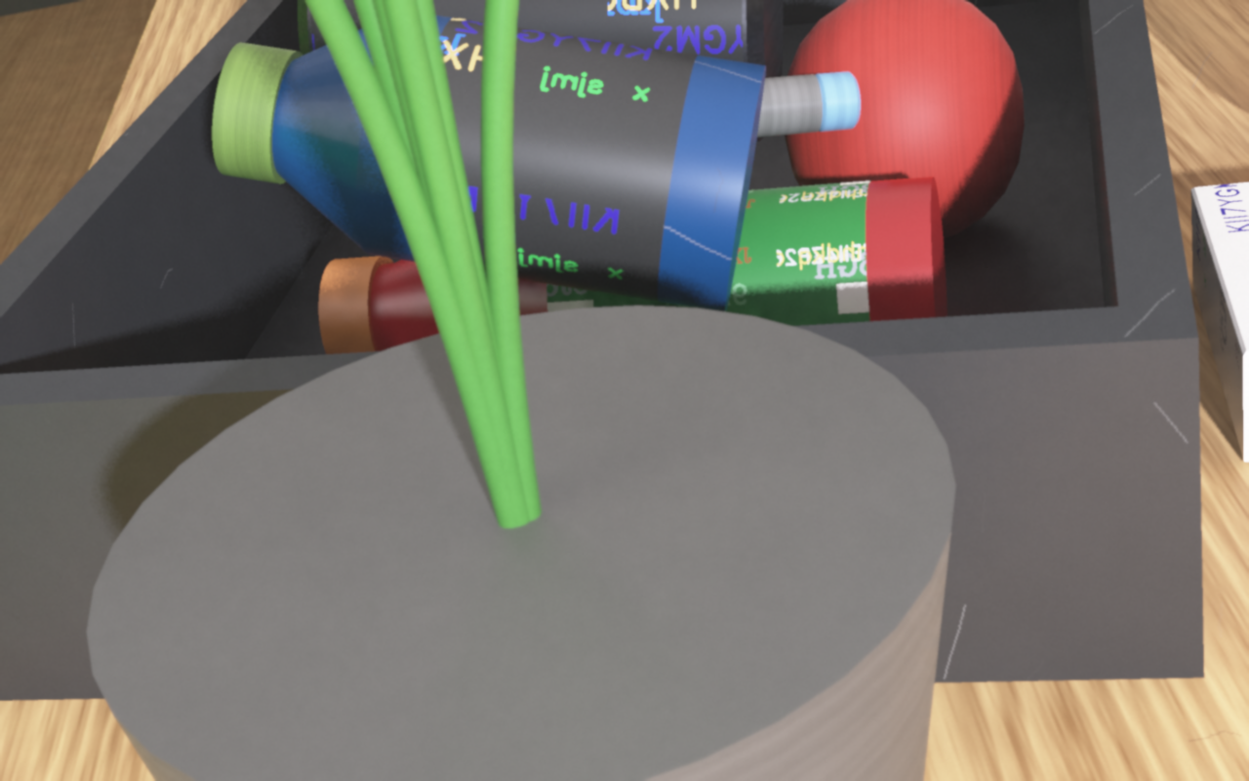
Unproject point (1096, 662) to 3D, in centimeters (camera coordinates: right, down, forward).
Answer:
(9.1, 5.2, 37.6)

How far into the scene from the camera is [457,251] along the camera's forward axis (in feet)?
0.790

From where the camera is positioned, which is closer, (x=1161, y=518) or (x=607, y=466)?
(x=607, y=466)

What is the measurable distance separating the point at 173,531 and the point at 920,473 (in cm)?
10.5

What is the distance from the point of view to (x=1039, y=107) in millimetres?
608

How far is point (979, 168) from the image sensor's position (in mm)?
506

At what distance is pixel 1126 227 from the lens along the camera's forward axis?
14.78 inches

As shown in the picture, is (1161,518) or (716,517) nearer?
(716,517)

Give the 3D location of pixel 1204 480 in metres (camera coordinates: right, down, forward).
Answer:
(0.127, 0.020, 0.429)

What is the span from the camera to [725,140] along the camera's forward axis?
40.7 cm

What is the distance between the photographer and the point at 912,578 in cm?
23.9

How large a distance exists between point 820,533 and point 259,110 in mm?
219

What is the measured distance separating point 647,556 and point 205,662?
0.058 m

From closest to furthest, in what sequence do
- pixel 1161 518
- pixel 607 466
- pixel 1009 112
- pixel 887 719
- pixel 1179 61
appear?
pixel 887 719, pixel 607 466, pixel 1161 518, pixel 1009 112, pixel 1179 61

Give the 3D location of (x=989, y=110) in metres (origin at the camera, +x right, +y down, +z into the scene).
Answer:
(0.094, -0.072, 0.503)

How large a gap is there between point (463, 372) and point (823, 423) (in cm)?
5.4

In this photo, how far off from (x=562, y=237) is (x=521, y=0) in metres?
0.106

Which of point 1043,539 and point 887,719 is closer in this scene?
point 887,719

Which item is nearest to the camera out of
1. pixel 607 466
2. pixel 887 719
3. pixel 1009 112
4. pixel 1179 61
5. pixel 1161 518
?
pixel 887 719

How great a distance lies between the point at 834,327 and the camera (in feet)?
1.183

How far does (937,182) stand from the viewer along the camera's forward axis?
0.504 metres

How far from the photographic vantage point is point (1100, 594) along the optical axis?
0.368 metres

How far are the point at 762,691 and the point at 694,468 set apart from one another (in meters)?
0.050
